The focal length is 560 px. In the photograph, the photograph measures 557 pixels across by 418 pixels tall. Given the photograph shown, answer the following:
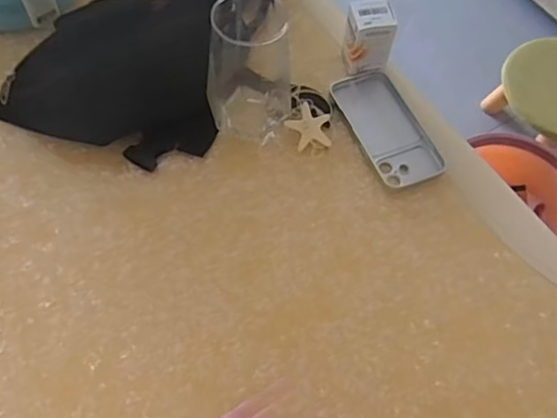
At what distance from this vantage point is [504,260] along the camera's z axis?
0.554m

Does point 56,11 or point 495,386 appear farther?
point 56,11

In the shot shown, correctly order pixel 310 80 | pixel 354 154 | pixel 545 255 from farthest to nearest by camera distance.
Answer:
pixel 310 80, pixel 354 154, pixel 545 255

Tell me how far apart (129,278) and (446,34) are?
5.124ft

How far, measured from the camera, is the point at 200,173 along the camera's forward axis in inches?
23.82

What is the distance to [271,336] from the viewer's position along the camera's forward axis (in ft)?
1.694

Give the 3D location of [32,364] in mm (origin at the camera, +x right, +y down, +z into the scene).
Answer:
(-219, 139, 502)

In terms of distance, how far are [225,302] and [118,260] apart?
0.116 metres

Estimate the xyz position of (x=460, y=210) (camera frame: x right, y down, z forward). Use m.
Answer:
(0.188, 0.002, 0.582)

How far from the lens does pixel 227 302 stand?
531mm

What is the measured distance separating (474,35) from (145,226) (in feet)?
4.799

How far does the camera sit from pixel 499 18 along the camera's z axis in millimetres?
1627

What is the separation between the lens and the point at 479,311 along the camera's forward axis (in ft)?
1.738

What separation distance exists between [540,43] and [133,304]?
36.04 inches

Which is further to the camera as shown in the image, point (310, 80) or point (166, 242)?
point (310, 80)

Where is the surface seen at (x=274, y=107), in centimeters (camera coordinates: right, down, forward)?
(-0.5, -11.2, 62.4)

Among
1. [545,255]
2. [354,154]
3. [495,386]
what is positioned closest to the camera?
[495,386]

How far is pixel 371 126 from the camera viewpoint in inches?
25.20

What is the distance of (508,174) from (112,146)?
0.644 meters

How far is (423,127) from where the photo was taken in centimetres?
62.8

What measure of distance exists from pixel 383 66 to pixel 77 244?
15.53 inches

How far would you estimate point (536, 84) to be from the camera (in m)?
1.086

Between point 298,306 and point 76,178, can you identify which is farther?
point 76,178
